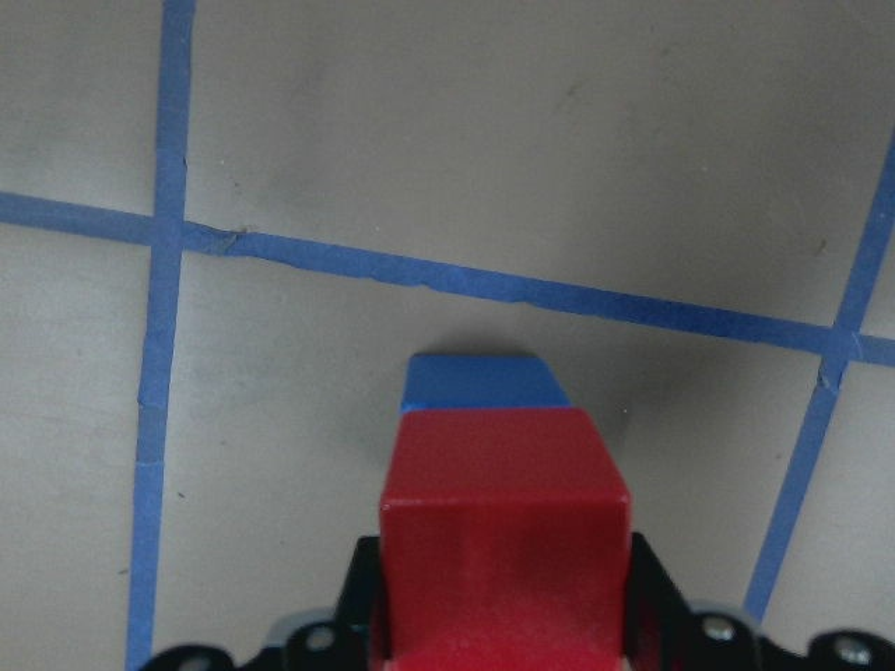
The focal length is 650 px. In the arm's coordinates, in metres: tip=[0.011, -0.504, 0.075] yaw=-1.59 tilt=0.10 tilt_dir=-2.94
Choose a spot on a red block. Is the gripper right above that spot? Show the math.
Red block: pixel (505, 513)
Spot straight below the gripper: (499, 573)
Gap right in the image ~ -0.002 m
Gap up in the image ~ 0.030 m
Image right, in the arm's axes = (cos(yaw), sin(yaw)) = (cos(-1.59), sin(-1.59)) = (-0.019, -1.000)
Image up, in the arm's axes = (-sin(yaw), cos(yaw)) = (1.000, -0.019)
Move = gap right * image right + gap up * image up = -0.002 * (-0.019, -1.000) + 0.030 * (1.000, -0.019) = (0.030, 0.001) m
Goal = tip + move = (0.011, -0.504) + (0.030, 0.001) = (0.041, -0.503) m
Length of the move = sqrt(0.030**2 + 0.001**2) = 0.030 m
Lined up (within 0.02 m)? 0.030 >= 0.02, so no
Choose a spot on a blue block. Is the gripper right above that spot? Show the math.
Blue block: pixel (442, 380)
Spot straight below the gripper: (499, 573)
Gap right in the image ~ -0.013 m
Gap up in the image ~ 0.036 m
Image right, in the arm's axes = (cos(yaw), sin(yaw)) = (cos(-1.59), sin(-1.59)) = (-0.019, -1.000)
Image up, in the arm's axes = (-sin(yaw), cos(yaw)) = (1.000, -0.019)
Move = gap right * image right + gap up * image up = -0.013 * (-0.019, -1.000) + 0.036 * (1.000, -0.019) = (0.036, 0.012) m
Goal = tip + move = (0.011, -0.504) + (0.036, 0.012) = (0.047, -0.492) m
Length of the move = sqrt(0.036**2 + 0.012**2) = 0.038 m
Lined up (within 0.02 m)? 0.038 >= 0.02, so no
